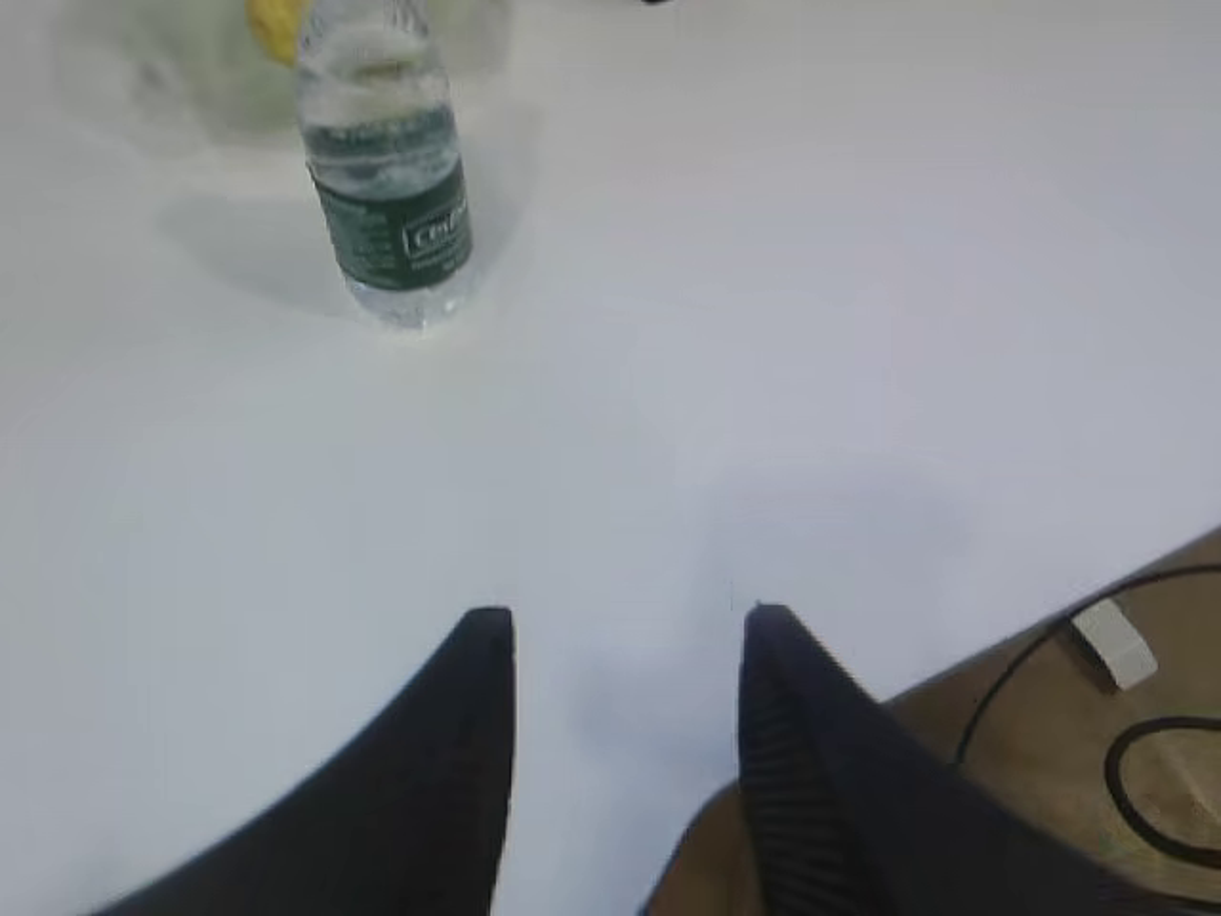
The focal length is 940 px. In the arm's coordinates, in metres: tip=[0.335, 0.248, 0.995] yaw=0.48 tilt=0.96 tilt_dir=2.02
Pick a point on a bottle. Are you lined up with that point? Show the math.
Bottle: at (378, 132)
Where the gripper would land if lowered vertically: (583, 908)
Gap right in the image ≈ -0.083 m
Gap up in the image ≈ 0.238 m
Image right, in the arm's axes = (cos(yaw), sin(yaw)) = (cos(0.48), sin(0.48)) = (0.887, 0.462)
Image up, in the arm's axes = (-sin(yaw), cos(yaw)) = (-0.462, 0.887)
Move = gap right · image right + gap up · image up = -0.083 · (0.887, 0.462) + 0.238 · (-0.462, 0.887) = (-0.184, 0.173) m
Goal = tip + move = (0.335, 0.248) + (-0.184, 0.173) = (0.151, 0.421) m
Distance to move = √((-0.184)² + 0.173²) = 0.253 m
Lined up (within 0.02 m)? 0.253 ≥ 0.02, so no
